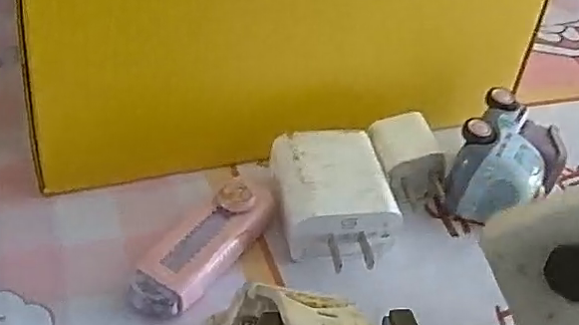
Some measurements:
1. Suppose the image is mirrored across its vertical midline. Is the blue toy car then left or right of centre?
left
2. If this photo were printed and then turned round through a full circle, which side would the blue toy car be on, right or left?
right
